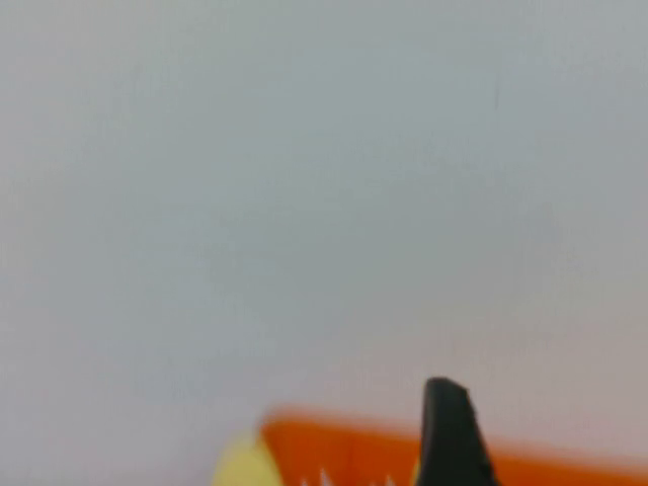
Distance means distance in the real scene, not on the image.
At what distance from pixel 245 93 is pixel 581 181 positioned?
0.15 m

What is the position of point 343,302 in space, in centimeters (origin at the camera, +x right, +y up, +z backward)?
(1.1, -2.3, -30.8)

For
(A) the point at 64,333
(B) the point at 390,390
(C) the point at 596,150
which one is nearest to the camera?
(C) the point at 596,150

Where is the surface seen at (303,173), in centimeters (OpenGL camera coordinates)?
(-0.9, 3.9, -29.0)

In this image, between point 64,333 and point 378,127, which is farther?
point 64,333

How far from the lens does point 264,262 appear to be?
0.31 metres

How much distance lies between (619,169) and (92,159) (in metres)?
0.25

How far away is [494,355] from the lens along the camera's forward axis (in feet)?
0.97

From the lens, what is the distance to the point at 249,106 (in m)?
0.28

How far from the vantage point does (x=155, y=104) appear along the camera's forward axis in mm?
296

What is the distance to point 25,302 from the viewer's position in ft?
1.16

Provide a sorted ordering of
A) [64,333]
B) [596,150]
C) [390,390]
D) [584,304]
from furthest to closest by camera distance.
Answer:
[64,333], [390,390], [584,304], [596,150]

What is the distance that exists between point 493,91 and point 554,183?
4.7 centimetres

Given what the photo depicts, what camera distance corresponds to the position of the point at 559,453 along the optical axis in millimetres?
300

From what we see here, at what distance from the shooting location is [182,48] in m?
0.28

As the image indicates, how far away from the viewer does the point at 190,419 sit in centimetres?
35.2

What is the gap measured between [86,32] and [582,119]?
0.23 metres

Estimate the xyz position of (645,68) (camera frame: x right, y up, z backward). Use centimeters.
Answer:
(12.6, 7.3, -24.2)

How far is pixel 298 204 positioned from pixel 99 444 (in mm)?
200

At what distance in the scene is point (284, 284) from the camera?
1.026 ft

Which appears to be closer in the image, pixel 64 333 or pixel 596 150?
pixel 596 150

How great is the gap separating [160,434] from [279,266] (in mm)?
132

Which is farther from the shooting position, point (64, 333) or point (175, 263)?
point (64, 333)
